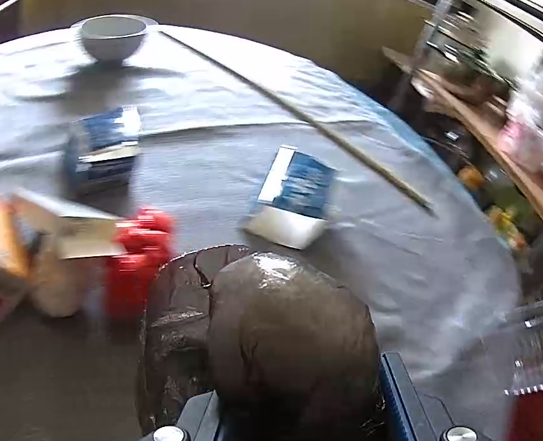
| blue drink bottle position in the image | no blue drink bottle visible |
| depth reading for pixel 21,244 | 23.4 centimeters |
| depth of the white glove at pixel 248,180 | not in view |
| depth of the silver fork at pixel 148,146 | no silver fork visible |
